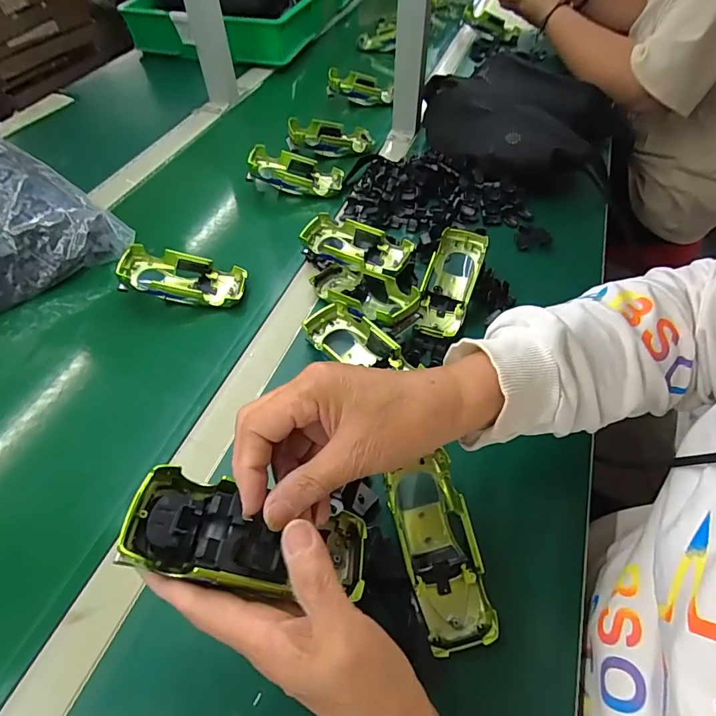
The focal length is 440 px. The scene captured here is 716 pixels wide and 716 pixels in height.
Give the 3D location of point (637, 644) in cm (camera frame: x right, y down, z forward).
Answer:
(17.2, 17.6, 26.9)

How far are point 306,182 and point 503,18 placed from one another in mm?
778

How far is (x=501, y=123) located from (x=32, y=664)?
765mm

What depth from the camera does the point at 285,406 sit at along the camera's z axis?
233mm

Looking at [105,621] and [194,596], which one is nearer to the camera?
[194,596]

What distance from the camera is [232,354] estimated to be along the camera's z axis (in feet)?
1.513

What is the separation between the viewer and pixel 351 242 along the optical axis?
53.6 centimetres

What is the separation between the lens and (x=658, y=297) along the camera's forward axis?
0.287 meters

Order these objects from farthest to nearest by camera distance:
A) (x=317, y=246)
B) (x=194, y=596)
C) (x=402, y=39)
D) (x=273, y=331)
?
(x=402, y=39)
(x=317, y=246)
(x=273, y=331)
(x=194, y=596)

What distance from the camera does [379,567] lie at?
0.318 meters

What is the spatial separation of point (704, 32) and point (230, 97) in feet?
2.552

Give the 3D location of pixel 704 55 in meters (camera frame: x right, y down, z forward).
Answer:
(0.548, -0.478, 0.693)

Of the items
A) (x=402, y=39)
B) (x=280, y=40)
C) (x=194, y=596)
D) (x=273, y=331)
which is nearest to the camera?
(x=194, y=596)

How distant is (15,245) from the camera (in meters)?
0.494

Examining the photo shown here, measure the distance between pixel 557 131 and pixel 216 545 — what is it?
26.54 inches

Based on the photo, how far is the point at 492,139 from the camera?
64.2cm

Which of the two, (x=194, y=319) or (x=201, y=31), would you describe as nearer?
(x=194, y=319)

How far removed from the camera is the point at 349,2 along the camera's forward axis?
1160 millimetres

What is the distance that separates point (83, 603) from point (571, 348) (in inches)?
14.80

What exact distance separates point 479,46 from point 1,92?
5.480ft

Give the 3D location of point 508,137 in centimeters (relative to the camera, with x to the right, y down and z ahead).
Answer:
(20.4, -29.8, 59.5)

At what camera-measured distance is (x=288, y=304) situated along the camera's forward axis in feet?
1.616

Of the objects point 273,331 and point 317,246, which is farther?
point 317,246
